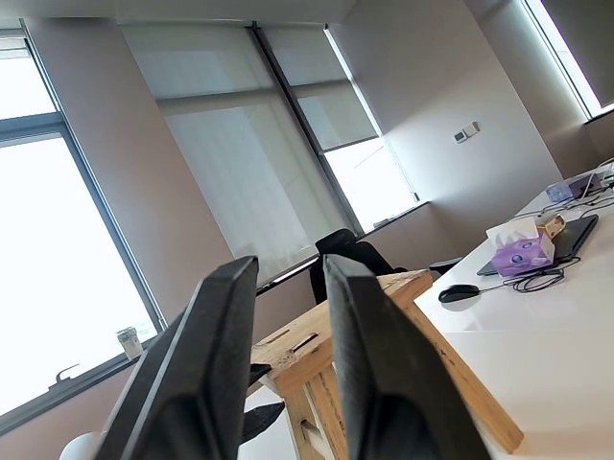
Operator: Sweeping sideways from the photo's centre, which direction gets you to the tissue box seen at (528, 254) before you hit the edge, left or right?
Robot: right
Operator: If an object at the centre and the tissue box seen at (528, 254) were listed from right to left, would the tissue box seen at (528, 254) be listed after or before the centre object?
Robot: before
